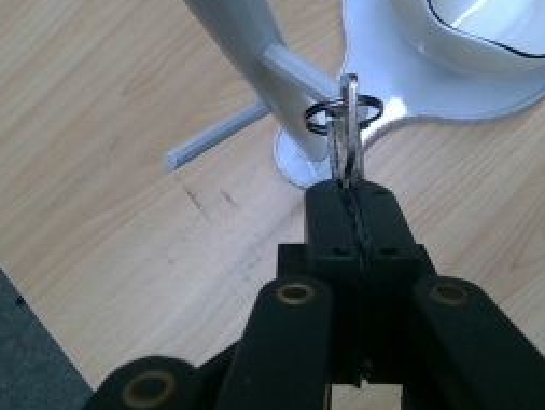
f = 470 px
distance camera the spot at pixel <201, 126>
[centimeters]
35.1 centimeters.
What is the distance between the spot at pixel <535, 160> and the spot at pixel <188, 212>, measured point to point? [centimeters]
24.6 centimeters.
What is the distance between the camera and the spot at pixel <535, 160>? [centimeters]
30.7 centimeters.
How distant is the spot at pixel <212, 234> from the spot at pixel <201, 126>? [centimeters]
8.1 centimeters.
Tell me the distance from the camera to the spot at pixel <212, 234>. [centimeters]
34.3 centimeters.
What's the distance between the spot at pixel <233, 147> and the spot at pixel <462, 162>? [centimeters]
16.2 centimeters.
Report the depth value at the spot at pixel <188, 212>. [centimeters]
34.7 centimeters.
